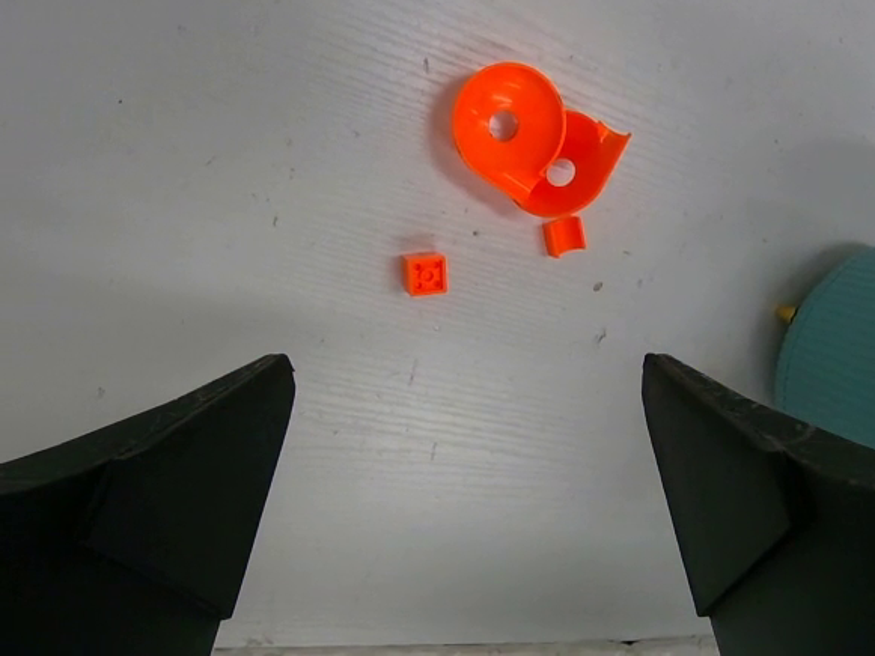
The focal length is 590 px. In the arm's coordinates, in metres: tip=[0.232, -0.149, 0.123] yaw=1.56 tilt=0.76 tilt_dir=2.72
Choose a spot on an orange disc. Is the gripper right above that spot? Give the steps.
Orange disc: at (509, 113)
Going straight down, the gripper lands at: (378, 289)
Error right in the picture ≈ 0.057 m
Error up in the picture ≈ 0.074 m
Picture right, in the arm's axes = (cos(yaw), sin(yaw)) = (cos(1.56), sin(1.56)) = (0.011, 1.000)
Picture up, in the arm's axes = (-sin(yaw), cos(yaw)) = (-1.000, 0.011)
Move = error right × picture right + error up × picture up = 0.057 × (0.011, 1.000) + 0.074 × (-1.000, 0.011) = (-0.073, 0.058) m
Target = tip + move = (0.232, -0.149) + (-0.073, 0.058) = (0.159, -0.091) m
Length of the move = √((-0.073)² + 0.058²) = 0.093 m
Lined up (within 0.02 m)? 0.093 ≥ 0.02, so no
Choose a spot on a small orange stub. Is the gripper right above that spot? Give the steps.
Small orange stub: at (426, 273)
Going straight down, the gripper lands at: (378, 289)
Error right in the picture ≈ 0.019 m
Error up in the picture ≈ 0.007 m
Picture right, in the arm's axes = (cos(yaw), sin(yaw)) = (cos(1.56), sin(1.56)) = (0.011, 1.000)
Picture up, in the arm's axes = (-sin(yaw), cos(yaw)) = (-1.000, 0.011)
Move = error right × picture right + error up × picture up = 0.019 × (0.011, 1.000) + 0.007 × (-1.000, 0.011) = (-0.007, 0.019) m
Target = tip + move = (0.232, -0.149) + (-0.007, 0.019) = (0.225, -0.130) m
Length of the move = √((-0.007)² + 0.019²) = 0.02025 m
Lined up (within 0.02 m)? 0.02025 ≥ 0.02, so no
